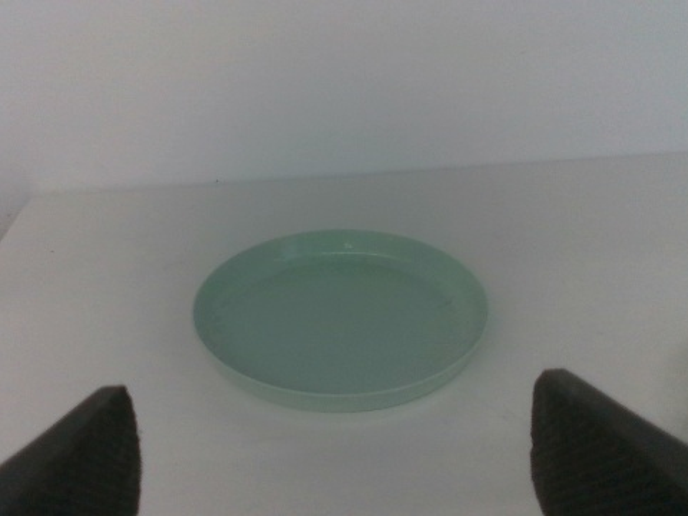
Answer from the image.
Q: Who's farther from the camera here, the point at (197,205) or the mint green bowl at (341,318)? Use a full sentence.
A: Of the point at (197,205) and the mint green bowl at (341,318), the one sitting further away is the point at (197,205).
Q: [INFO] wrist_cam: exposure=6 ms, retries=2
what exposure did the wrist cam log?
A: The wrist cam logged an exposure of 6 ms.
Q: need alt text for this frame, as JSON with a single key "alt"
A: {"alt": "A shallow round green dish on a white surface, with two dark gripper fingers at the bottom corners"}
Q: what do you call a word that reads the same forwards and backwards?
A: It's called a palindrome, like "level".
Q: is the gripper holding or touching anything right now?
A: No, the gripper looks empty, with nothing between its fingers.
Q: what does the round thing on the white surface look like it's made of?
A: It looks like smooth plastic, though that's judged from appearance only.
